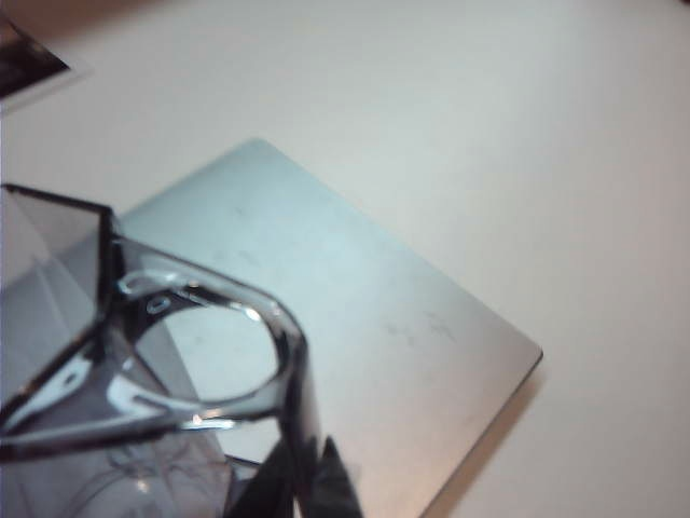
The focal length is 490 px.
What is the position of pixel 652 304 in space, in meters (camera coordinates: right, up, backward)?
(0.184, -0.027, -0.303)

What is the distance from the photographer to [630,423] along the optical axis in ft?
0.85

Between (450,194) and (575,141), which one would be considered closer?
(450,194)

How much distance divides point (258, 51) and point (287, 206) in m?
0.19

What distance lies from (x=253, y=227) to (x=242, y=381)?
95 millimetres

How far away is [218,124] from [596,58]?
0.35 meters

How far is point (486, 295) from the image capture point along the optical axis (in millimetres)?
297

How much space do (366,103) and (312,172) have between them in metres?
0.09

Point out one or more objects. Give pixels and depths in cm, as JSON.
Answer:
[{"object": "laptop", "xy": [356, 313], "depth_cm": 26.0}]

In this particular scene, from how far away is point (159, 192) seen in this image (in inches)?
12.69

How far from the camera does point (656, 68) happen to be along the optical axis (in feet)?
1.50

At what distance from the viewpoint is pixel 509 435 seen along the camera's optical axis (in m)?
0.25

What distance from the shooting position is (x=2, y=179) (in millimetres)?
318

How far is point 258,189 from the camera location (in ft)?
1.00

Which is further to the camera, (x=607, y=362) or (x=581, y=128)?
(x=581, y=128)

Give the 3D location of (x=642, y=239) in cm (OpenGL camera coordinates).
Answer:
(19.5, 1.4, -33.3)

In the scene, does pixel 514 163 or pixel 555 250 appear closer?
pixel 555 250

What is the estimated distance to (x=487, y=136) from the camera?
382 mm
